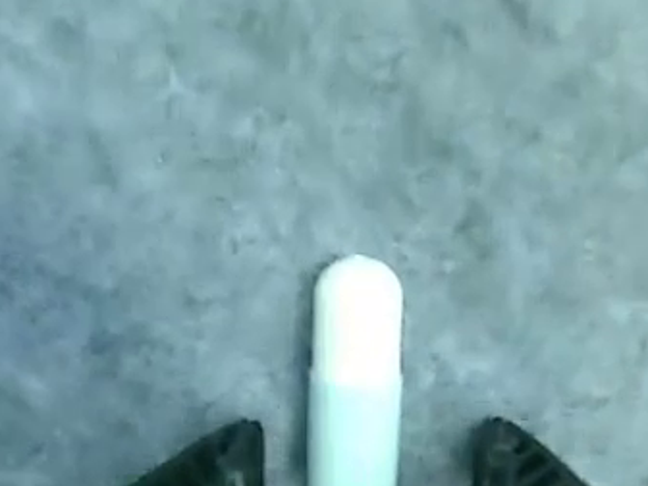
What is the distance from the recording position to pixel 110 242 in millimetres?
114

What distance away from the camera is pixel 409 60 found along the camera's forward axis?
0.361 ft

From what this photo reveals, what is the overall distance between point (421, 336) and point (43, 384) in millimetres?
52

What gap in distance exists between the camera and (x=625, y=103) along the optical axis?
0.366 ft

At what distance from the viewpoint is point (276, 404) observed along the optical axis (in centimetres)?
11.9

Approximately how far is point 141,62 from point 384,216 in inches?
1.43

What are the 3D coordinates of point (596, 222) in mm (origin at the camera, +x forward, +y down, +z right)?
(115, -3, 36)

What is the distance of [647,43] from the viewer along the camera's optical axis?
4.33 inches

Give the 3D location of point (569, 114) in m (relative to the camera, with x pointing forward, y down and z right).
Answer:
(0.112, -0.016, 0.031)

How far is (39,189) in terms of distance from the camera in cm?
11.2

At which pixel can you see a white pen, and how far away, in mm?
[355, 402], 113 mm

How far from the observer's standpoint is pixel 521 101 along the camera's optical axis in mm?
111

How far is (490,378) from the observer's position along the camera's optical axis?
119 millimetres

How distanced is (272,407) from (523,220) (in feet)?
0.139
